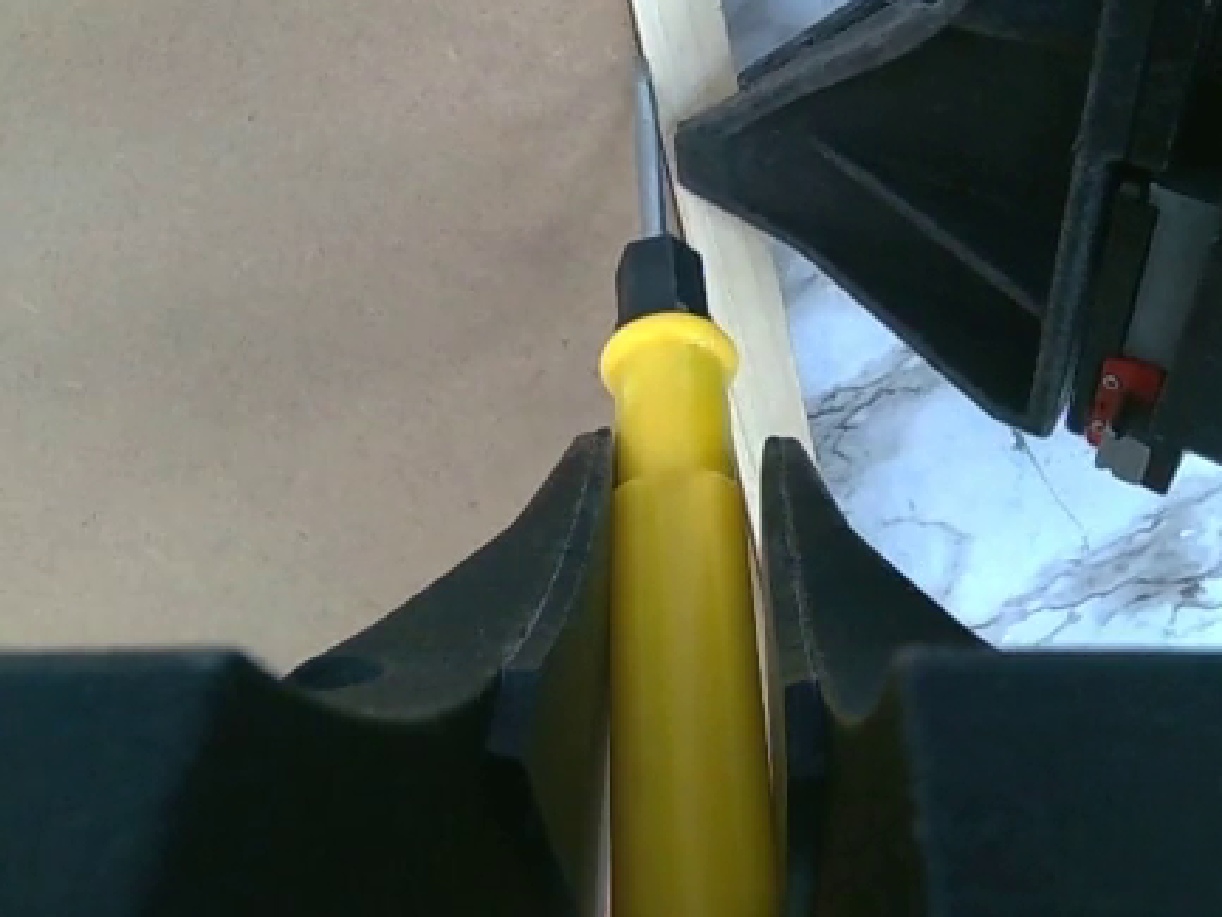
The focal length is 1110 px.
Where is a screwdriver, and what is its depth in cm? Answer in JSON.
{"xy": [692, 766], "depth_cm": 4.5}
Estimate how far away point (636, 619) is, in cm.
8.6
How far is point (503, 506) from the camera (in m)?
0.220
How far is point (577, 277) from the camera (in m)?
0.208
